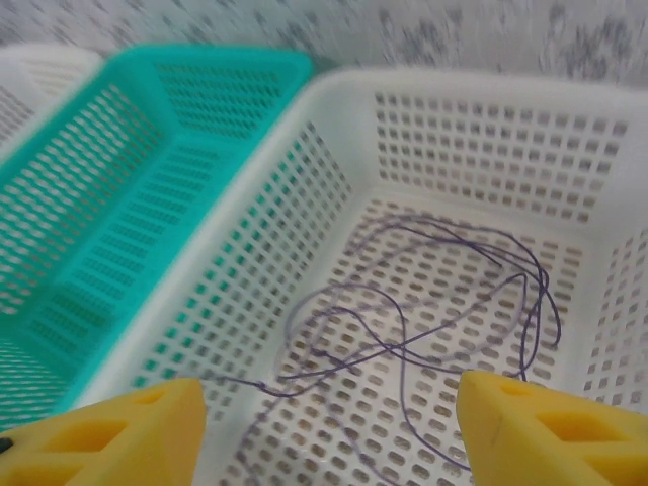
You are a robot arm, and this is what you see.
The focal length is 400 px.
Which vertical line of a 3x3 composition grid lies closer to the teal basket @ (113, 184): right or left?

left

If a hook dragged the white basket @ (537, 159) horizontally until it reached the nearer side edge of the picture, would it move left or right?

right

